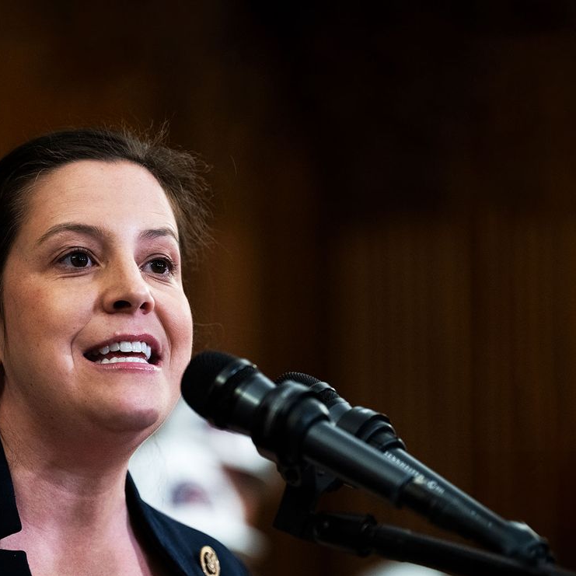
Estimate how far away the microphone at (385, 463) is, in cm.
296.5
